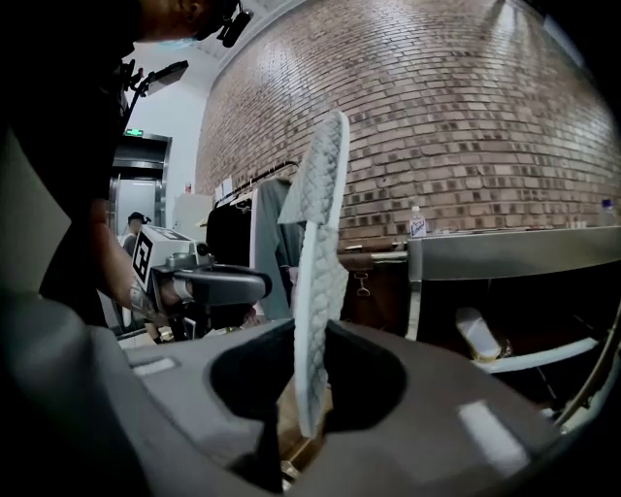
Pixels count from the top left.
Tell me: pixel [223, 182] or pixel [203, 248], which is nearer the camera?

Pixel [203, 248].

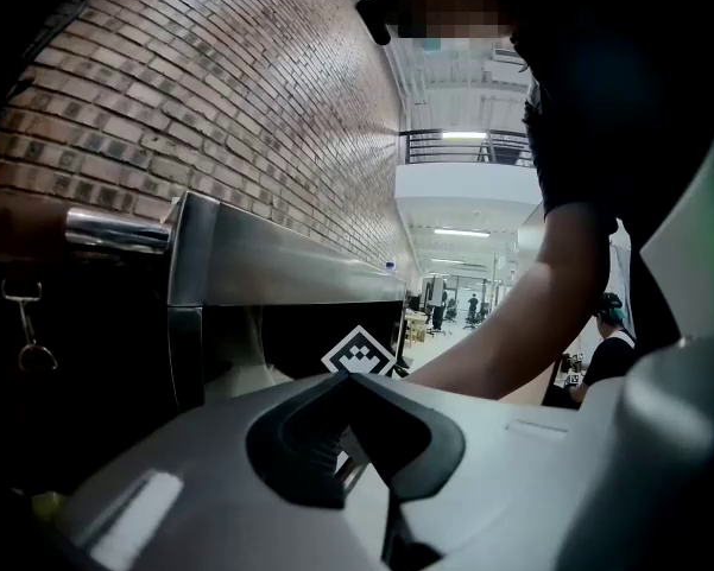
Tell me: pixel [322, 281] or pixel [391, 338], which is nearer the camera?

Pixel [322, 281].

